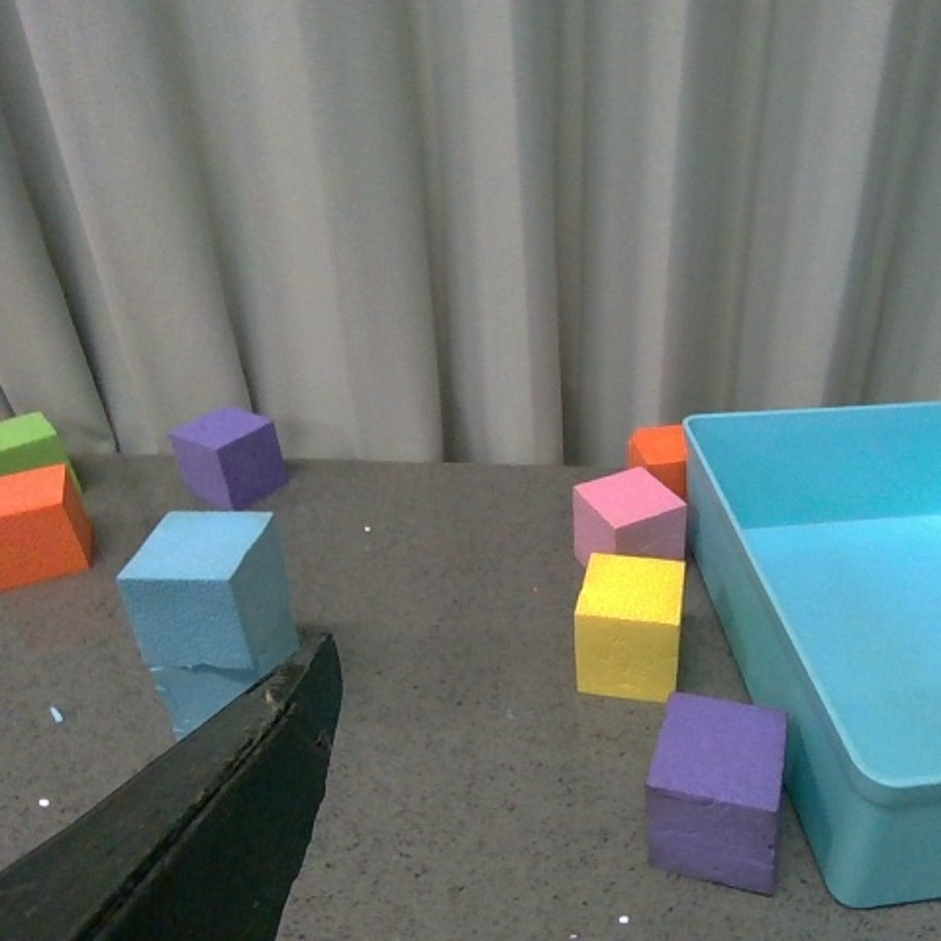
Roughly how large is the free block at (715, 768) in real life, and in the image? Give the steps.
True size ≈ 8.1 cm
Endpoints: (707, 878), (721, 701)
Apparent size = √((721 − 707)² + (878 − 701)²) = 178 px
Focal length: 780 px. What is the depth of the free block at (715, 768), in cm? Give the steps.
Distance = focal length × true size ÷ apparent size = 780 × 8.1 ÷ 178 = 35.5 cm
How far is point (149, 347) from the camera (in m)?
0.67
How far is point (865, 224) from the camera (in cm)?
61.2
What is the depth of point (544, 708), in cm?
46.2
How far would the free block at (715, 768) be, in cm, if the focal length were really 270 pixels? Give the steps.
Distance = focal length × true size ÷ apparent size = 270 × 8.1 ÷ 178 = 12.3 cm
